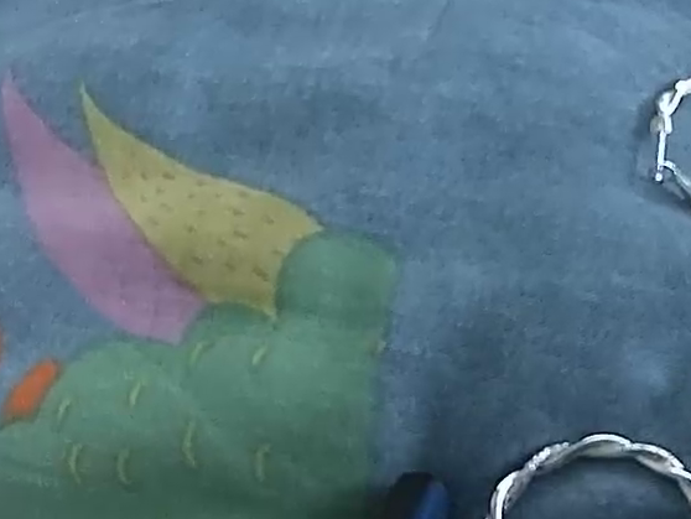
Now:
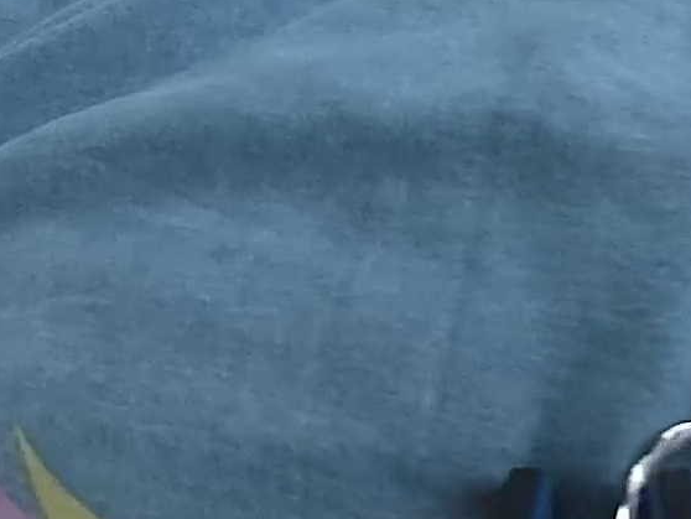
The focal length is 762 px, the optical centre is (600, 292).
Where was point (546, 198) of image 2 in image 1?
out of view
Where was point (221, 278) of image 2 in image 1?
out of view
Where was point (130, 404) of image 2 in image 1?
[185, 61]
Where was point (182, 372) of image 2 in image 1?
[232, 38]
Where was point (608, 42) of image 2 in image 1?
out of view
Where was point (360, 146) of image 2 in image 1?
out of view
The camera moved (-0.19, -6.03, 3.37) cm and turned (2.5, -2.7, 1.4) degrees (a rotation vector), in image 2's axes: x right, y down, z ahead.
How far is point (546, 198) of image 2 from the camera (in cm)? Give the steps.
In image 1: out of view, so can't triangulate
Depth ≈ 13.9 cm
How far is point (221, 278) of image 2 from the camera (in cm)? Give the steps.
In image 1: out of view, so can't triangulate
Depth ≈ 12.6 cm
